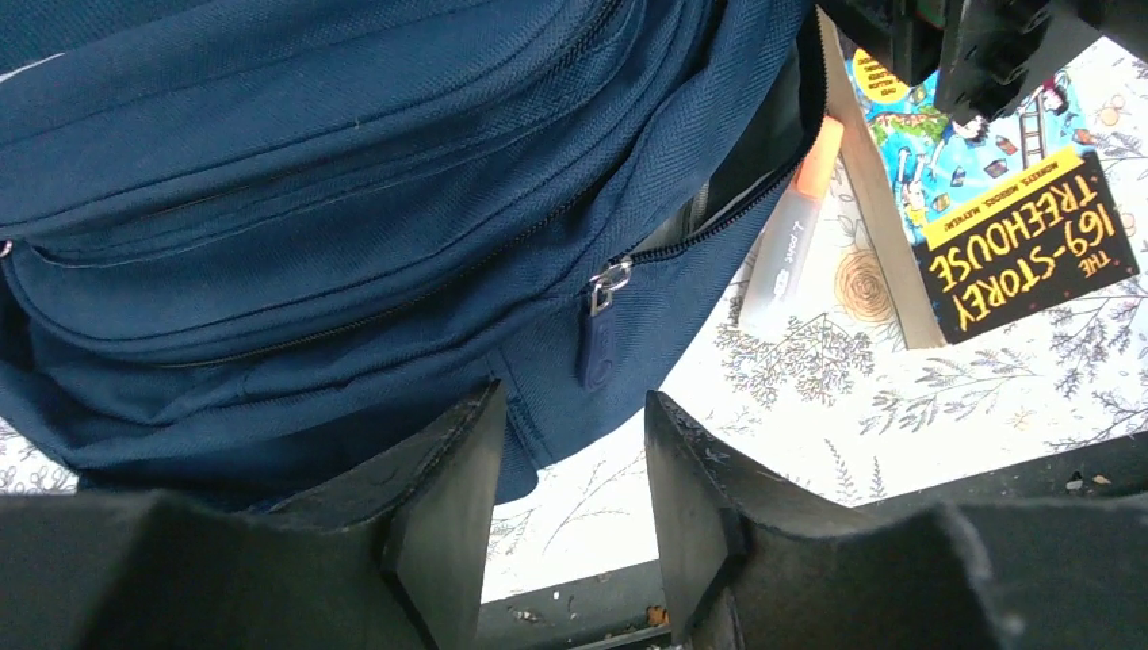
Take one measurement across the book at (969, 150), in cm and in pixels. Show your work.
Actual size ≈ 13.1 cm
Edge pixels: (854, 190), (1084, 112)
Size in the image = √((1084 − 854)² + (190 − 112)²) = 243 px
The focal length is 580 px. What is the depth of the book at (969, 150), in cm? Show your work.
Depth = focal length × actual size / size in the image = 580 × 13.1 / 243 = 31.3 cm
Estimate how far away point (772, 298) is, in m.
0.29
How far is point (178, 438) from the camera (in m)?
0.16
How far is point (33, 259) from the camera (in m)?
0.15
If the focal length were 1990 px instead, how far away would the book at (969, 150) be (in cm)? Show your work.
Depth = focal length × actual size / size in the image = 1990 × 13.1 / 243 = 107.3 cm
